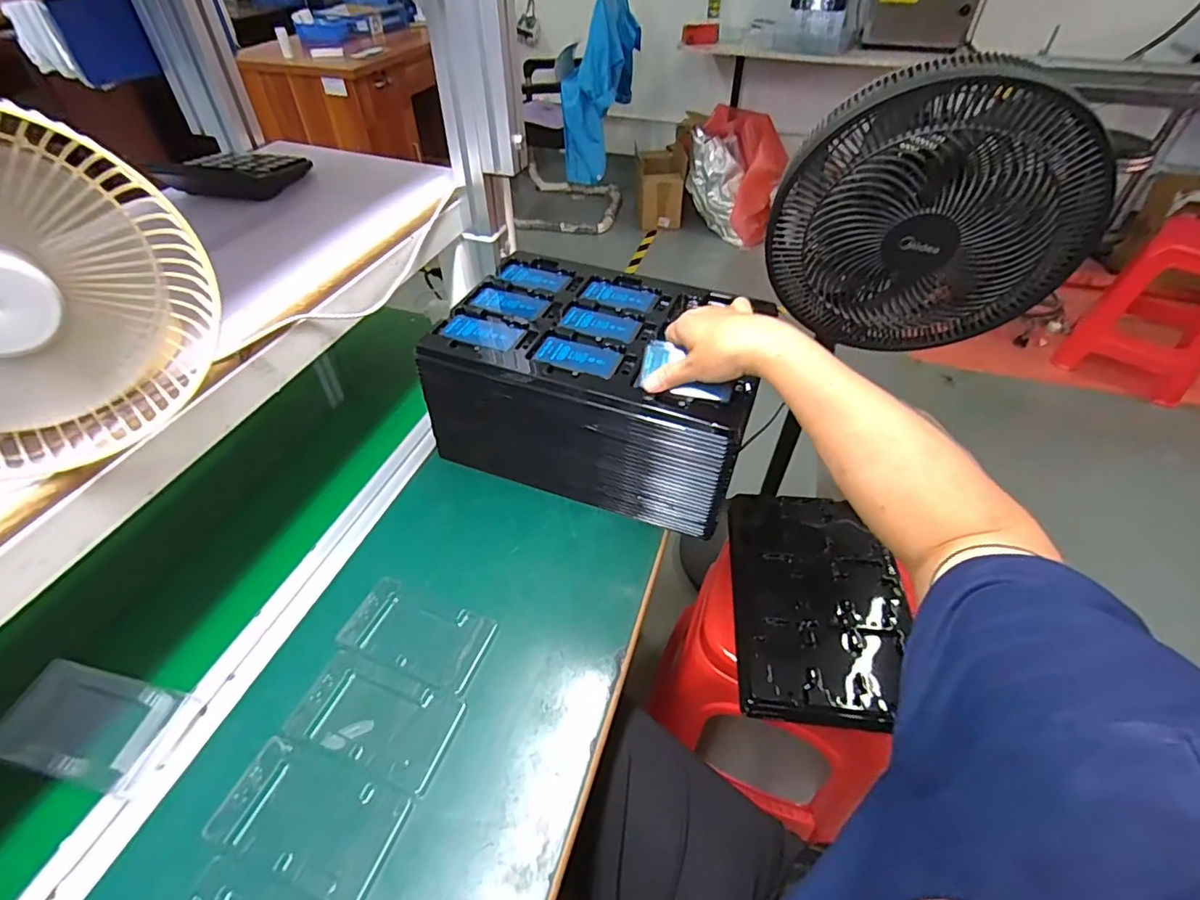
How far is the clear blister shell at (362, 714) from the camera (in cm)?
45.8
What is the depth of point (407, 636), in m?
0.503
